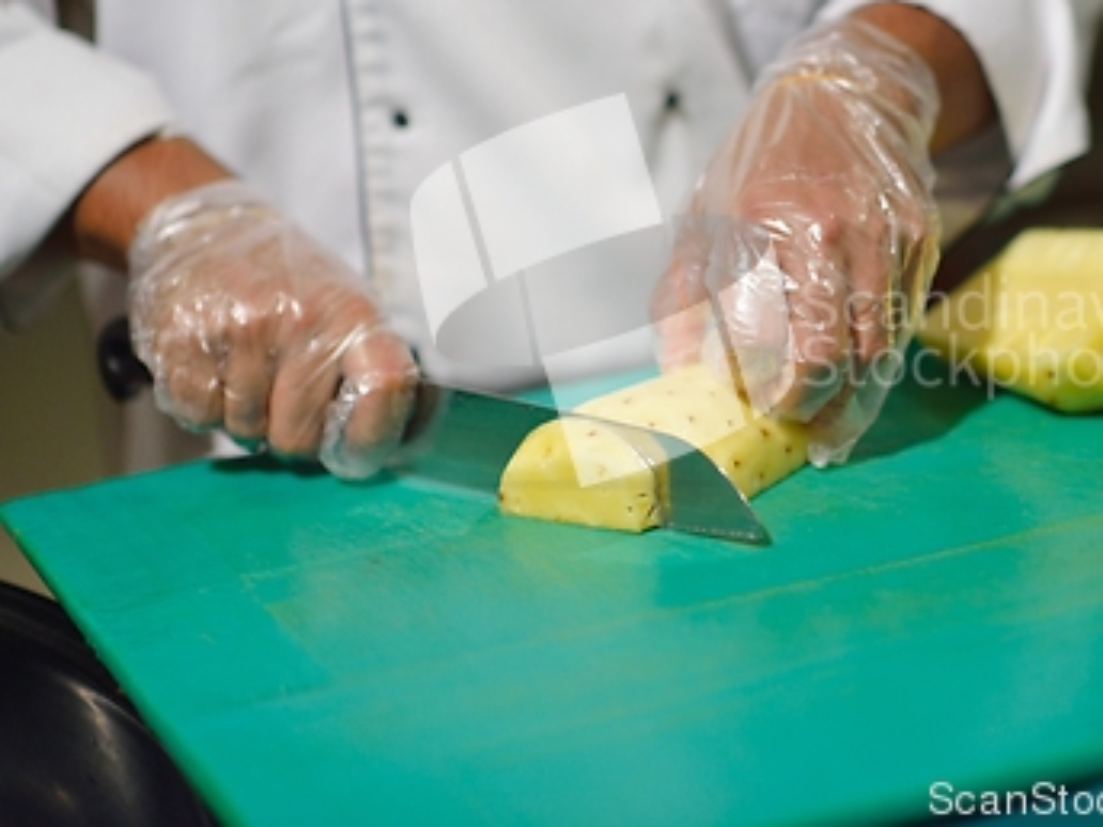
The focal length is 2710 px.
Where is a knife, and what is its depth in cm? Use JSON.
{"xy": [495, 434], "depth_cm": 112.6}
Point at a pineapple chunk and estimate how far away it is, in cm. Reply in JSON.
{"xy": [633, 459], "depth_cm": 109.2}
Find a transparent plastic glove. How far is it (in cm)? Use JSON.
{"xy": [812, 235], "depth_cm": 113.8}
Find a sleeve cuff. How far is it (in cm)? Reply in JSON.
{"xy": [995, 33], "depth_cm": 133.7}
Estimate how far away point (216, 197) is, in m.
1.19
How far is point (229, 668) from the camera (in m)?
1.01
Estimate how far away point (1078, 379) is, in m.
1.17
